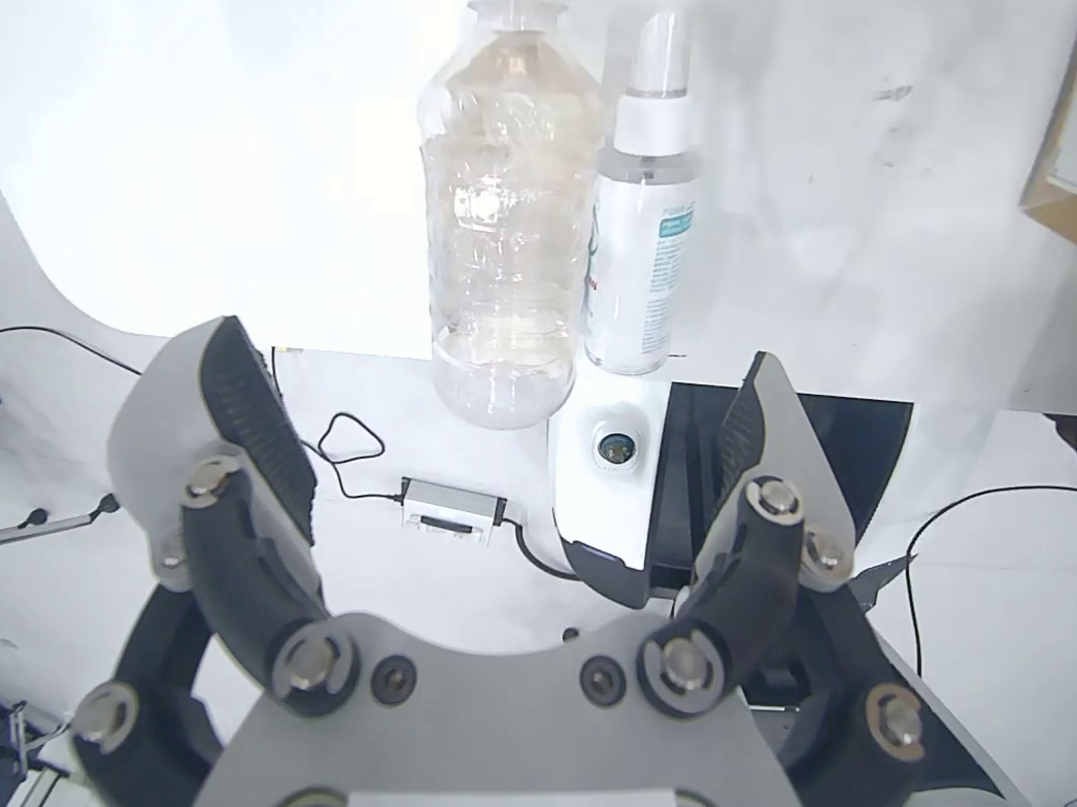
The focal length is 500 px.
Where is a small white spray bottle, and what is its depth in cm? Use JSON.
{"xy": [648, 168], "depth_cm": 17.6}
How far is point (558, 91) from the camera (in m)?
0.165
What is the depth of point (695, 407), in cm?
74.3
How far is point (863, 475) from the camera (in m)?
0.665
